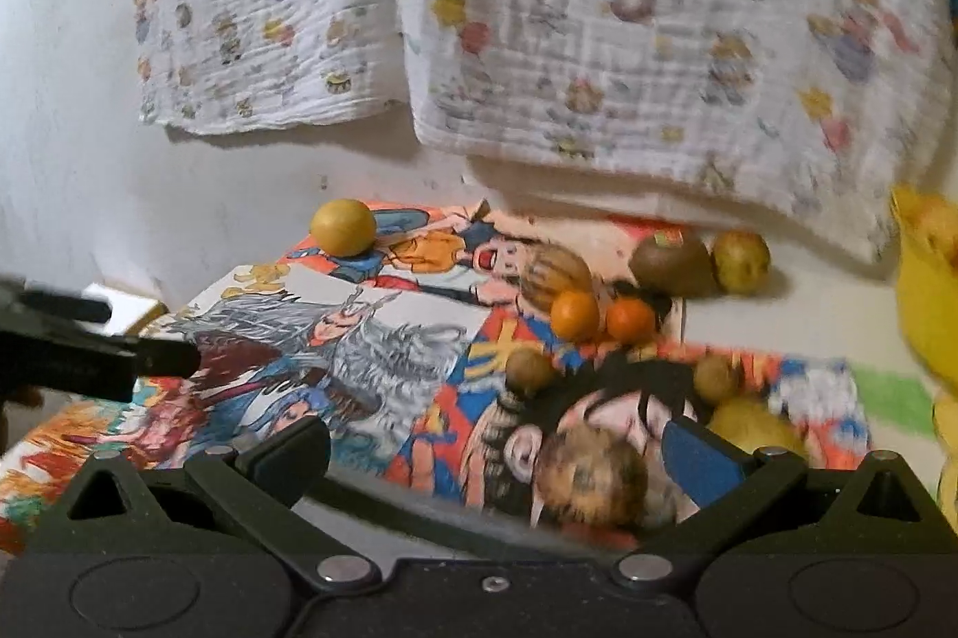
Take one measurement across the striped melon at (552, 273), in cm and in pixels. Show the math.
True span ≈ 5.0 cm
Edge pixels: (520, 289), (582, 259)
Span in pixels = √((582 − 520)² + (289 − 259)²) = 69 px
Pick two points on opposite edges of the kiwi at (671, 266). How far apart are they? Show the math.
True span ≈ 4.9 cm
Edge pixels: (669, 233), (674, 297)
Span in pixels = √((674 − 669)² + (297 − 233)²) = 64 px
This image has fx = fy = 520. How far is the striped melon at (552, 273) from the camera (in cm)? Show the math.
Depth = focal length × true span / span in pixels = 520 × 5.0 / 69 = 37.7 cm
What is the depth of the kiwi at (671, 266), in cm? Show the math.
Depth = focal length × true span / span in pixels = 520 × 4.9 / 64 = 39.8 cm
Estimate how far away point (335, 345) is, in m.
0.352
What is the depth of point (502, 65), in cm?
39.2
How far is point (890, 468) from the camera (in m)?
0.070
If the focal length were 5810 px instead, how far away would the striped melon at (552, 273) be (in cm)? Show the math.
Depth = focal length × true span / span in pixels = 5810 × 5.0 / 69 = 421.0 cm
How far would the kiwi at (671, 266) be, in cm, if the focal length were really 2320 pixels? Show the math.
Depth = focal length × true span / span in pixels = 2320 × 4.9 / 64 = 177.6 cm
